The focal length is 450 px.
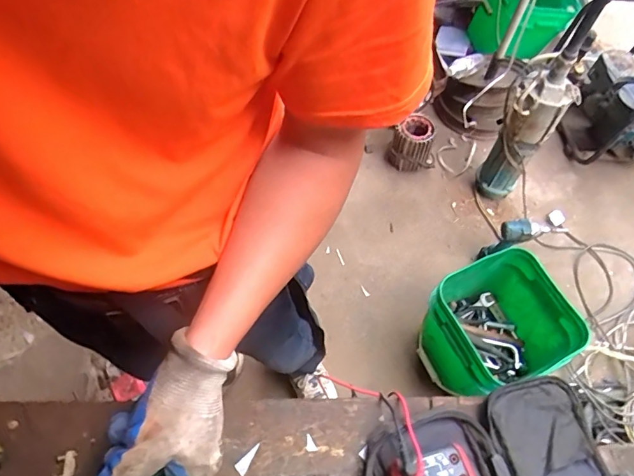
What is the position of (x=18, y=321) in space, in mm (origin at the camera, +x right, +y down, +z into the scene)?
(-743, 210, 1177)

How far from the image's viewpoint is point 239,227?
0.374m

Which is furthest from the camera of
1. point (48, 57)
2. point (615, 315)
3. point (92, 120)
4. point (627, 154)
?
point (627, 154)

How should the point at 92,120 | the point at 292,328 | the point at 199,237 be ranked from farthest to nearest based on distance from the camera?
the point at 292,328, the point at 199,237, the point at 92,120

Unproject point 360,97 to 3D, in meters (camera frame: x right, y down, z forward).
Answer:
(0.028, -0.090, 0.286)

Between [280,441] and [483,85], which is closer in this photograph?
[280,441]

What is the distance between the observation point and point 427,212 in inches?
54.83

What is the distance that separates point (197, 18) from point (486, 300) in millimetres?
1114

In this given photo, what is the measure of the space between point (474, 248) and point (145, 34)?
4.097 feet

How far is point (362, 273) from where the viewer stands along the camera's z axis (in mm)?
1317

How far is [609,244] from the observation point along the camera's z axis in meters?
1.301

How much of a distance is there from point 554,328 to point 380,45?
0.948 metres

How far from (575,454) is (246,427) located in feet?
1.020

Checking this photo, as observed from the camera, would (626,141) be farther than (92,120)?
Yes

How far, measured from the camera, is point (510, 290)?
1.107 meters

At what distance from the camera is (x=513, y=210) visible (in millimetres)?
1384

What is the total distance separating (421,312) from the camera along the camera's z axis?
1220 mm

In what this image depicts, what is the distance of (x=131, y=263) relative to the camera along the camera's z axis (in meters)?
0.354

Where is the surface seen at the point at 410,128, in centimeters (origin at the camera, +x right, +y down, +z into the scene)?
(28.0, -32.8, 132.7)

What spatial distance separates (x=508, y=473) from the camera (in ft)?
1.296

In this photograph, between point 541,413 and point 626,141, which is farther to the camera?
point 626,141

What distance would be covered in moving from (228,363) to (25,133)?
200 mm

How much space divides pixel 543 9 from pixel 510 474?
1272 millimetres
